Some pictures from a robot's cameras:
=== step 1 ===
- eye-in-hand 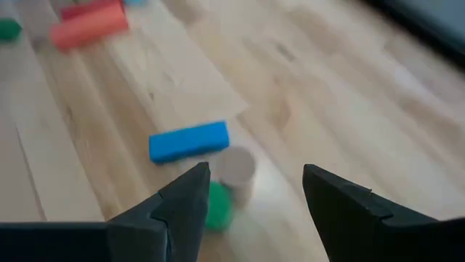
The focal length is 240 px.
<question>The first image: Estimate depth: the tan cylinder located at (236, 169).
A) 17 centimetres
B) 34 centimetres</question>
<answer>A)</answer>
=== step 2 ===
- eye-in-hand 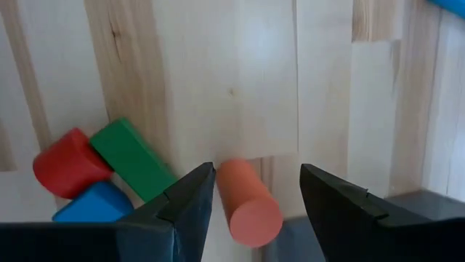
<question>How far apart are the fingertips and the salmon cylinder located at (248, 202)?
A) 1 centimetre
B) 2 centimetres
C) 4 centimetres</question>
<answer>B)</answer>
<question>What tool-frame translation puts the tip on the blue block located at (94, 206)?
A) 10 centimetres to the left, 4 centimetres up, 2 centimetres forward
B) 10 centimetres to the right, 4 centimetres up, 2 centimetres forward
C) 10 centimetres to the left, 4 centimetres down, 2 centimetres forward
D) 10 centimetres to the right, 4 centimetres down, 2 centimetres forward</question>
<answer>C)</answer>
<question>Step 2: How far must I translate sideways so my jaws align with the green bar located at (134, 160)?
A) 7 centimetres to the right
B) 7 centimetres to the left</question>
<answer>B)</answer>
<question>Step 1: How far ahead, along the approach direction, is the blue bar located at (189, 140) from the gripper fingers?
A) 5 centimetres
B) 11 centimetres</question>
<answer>B)</answer>
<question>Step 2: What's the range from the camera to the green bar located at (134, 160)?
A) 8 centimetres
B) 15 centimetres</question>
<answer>B)</answer>
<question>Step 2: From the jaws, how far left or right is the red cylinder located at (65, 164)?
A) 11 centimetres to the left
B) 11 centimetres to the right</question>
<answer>A)</answer>
